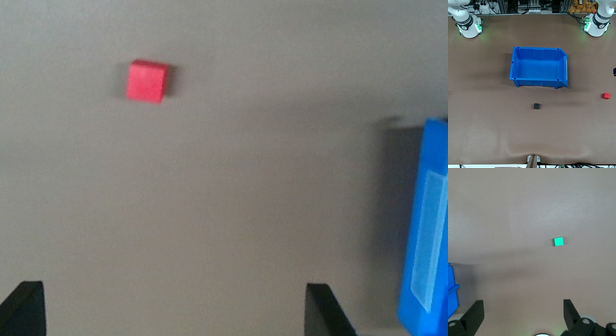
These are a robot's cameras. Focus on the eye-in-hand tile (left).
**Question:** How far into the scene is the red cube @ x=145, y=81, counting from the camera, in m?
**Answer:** 0.413 metres

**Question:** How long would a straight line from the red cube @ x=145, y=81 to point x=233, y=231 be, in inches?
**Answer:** 7.7 inches

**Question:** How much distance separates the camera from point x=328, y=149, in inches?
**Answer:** 18.3 inches

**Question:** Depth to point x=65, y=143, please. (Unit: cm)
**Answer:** 46.2 centimetres

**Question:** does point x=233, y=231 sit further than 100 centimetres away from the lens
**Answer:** No

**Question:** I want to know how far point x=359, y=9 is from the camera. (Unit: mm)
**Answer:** 412 millimetres

